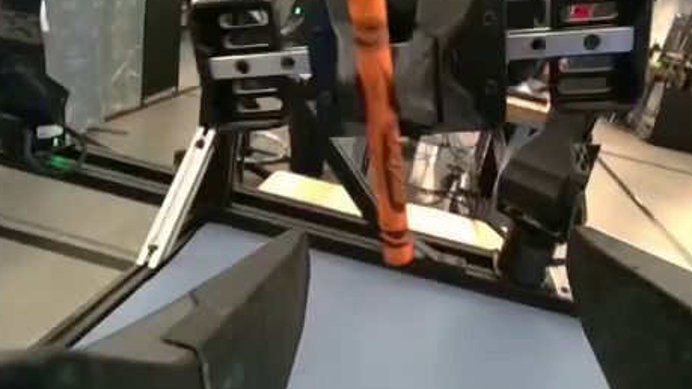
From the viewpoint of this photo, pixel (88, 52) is 2.620 m away.
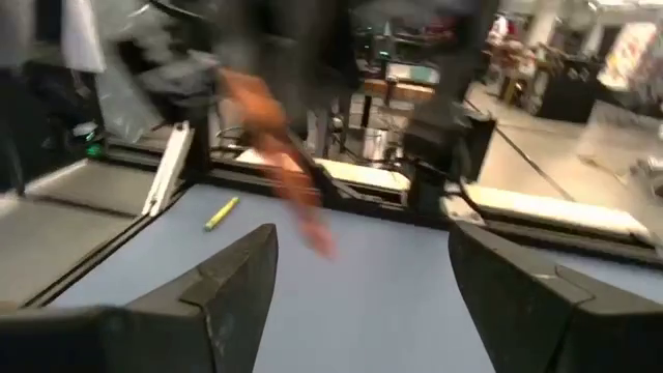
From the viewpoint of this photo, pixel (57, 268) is 0.340 m away.
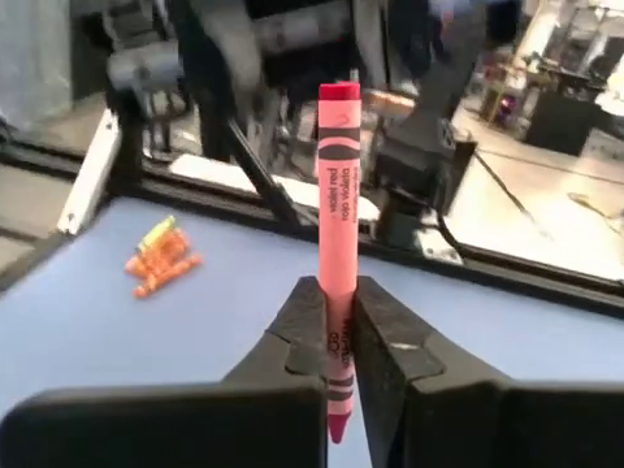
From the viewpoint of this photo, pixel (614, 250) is 3.083 m away.
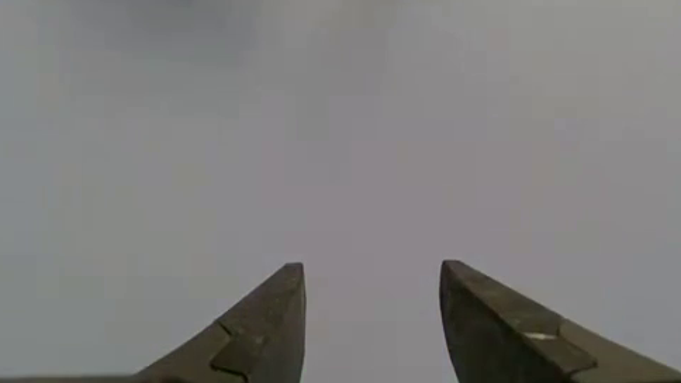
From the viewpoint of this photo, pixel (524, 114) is 0.308 m away.
